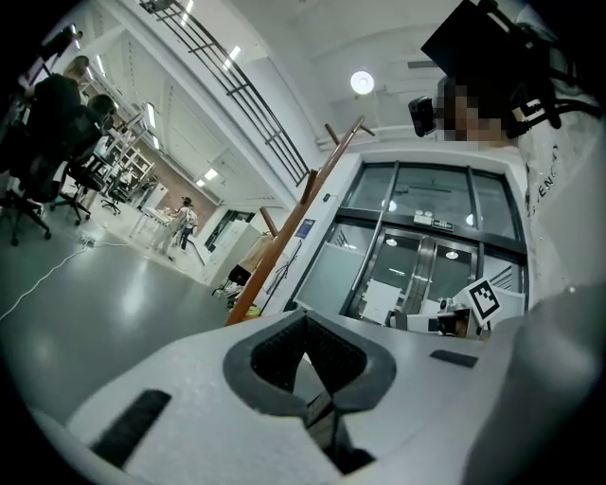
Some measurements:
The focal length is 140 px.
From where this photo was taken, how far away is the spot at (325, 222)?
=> Roughly 2.9 m
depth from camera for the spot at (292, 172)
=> Roughly 3.6 m
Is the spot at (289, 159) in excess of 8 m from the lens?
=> No
